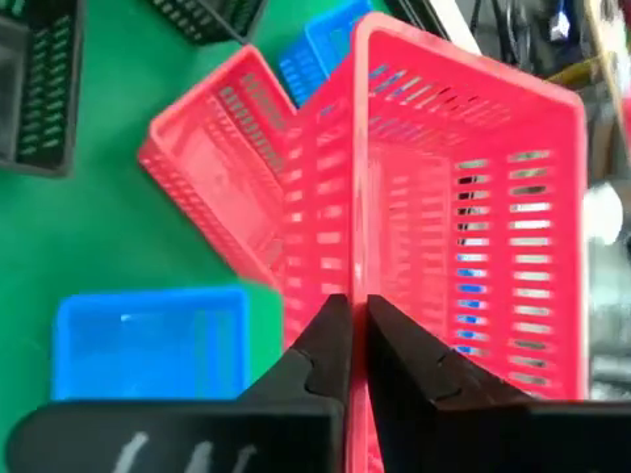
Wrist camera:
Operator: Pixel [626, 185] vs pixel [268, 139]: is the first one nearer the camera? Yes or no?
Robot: no
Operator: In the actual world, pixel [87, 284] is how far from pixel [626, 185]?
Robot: The actual distance between pixel [87, 284] and pixel [626, 185] is close to 367.3 cm.
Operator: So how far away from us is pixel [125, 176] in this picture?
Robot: The distance from the camera to pixel [125, 176] is 28.4 cm.
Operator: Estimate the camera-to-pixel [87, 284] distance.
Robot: In this image, the depth of pixel [87, 284] is roughly 26.1 cm.
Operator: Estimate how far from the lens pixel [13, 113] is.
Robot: Pixel [13, 113] sits 23.8 cm from the camera.
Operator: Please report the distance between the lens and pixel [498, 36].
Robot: Pixel [498, 36] has a depth from the camera of 305.6 cm.
